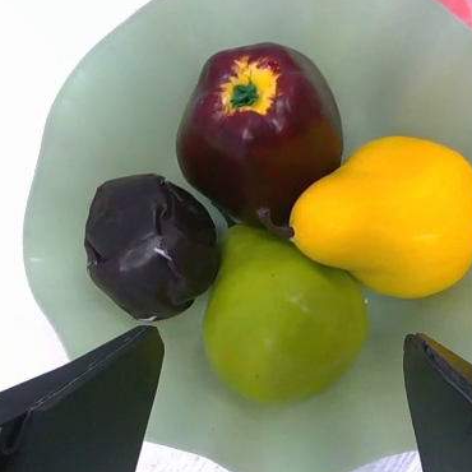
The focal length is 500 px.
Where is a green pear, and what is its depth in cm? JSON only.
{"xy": [276, 324], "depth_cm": 20.0}
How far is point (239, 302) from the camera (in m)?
0.20
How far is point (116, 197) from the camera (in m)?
0.20
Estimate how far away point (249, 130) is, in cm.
18.9
